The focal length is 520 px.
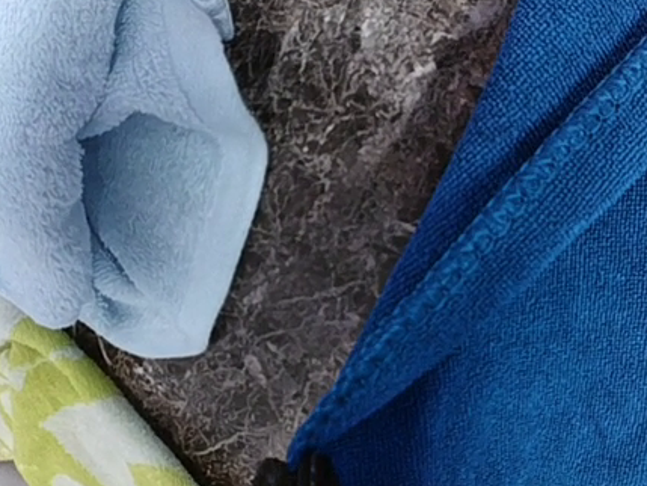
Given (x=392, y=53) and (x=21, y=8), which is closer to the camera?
(x=21, y=8)

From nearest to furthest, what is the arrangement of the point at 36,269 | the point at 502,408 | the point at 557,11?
the point at 557,11
the point at 502,408
the point at 36,269

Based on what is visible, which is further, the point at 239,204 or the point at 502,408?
the point at 239,204

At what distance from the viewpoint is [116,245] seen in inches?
6.43

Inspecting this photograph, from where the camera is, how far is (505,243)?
4.23 inches

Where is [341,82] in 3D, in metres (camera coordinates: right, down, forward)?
(0.005, -0.042, 0.131)

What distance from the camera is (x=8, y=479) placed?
250mm

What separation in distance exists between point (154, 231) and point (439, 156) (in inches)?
3.61

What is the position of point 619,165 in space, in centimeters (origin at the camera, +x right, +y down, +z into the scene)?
(6.4, -1.5, 9.9)

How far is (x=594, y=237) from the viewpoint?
0.110m

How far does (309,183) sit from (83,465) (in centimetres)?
17.6

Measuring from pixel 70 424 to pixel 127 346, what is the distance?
5.8cm

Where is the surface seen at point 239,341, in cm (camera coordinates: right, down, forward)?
(-2.8, 3.3, 16.9)

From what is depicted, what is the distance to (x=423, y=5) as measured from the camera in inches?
4.59

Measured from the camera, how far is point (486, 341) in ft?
0.394

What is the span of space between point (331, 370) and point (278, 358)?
0.059ft

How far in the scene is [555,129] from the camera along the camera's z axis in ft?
0.330

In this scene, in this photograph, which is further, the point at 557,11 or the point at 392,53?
the point at 392,53

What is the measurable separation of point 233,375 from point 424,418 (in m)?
0.077

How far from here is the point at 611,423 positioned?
0.370 feet

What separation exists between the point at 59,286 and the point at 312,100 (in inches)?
3.84

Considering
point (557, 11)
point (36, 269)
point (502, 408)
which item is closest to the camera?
point (557, 11)

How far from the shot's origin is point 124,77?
115 millimetres
